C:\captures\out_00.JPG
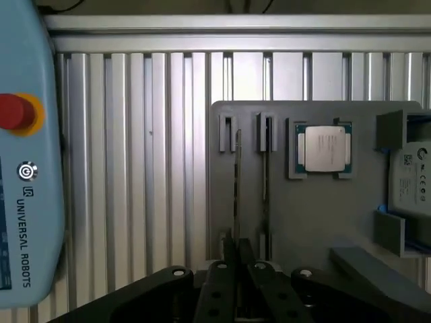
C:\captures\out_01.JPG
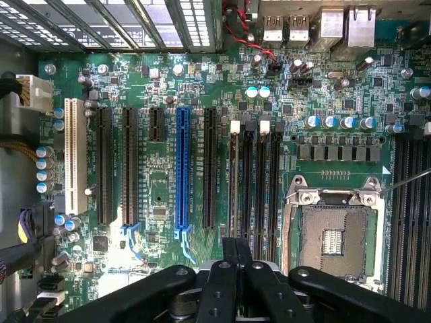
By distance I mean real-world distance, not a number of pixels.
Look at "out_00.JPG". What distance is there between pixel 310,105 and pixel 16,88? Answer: 26.6cm
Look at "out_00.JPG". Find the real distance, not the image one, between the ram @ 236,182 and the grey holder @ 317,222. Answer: 8.9cm
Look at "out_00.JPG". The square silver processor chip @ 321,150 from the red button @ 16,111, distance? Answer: 26.1cm
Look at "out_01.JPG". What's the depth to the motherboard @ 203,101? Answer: 20.2cm
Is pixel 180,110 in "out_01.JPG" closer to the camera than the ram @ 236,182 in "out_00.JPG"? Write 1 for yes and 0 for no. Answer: 1
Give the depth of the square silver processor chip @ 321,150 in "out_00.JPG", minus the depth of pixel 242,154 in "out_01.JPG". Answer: 4.3cm
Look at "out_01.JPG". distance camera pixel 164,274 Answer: 9.8cm
